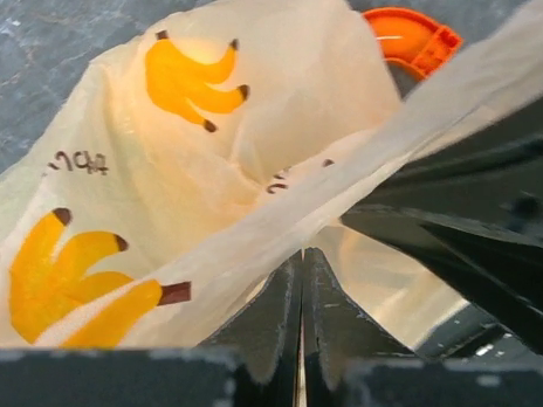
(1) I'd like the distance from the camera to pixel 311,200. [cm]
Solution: 13.4
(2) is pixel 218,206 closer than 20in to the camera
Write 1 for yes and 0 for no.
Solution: 1
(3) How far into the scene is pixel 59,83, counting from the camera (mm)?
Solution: 324
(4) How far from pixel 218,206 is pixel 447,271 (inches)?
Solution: 4.4
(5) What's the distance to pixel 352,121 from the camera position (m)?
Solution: 0.221
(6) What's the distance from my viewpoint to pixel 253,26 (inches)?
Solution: 9.4
